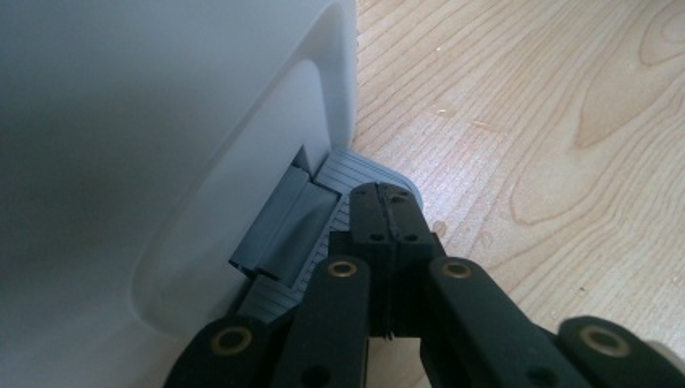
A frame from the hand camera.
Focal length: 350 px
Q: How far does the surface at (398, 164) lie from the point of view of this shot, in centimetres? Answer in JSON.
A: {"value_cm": 13.6}
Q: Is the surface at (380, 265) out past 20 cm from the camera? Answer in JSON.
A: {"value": false}
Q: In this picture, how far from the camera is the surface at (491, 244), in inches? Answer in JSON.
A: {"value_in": 4.7}
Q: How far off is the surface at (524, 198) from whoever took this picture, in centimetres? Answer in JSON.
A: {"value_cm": 12.6}
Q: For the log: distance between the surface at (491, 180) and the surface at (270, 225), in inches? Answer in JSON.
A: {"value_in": 3.3}
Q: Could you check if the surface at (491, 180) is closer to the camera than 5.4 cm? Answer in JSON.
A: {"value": false}
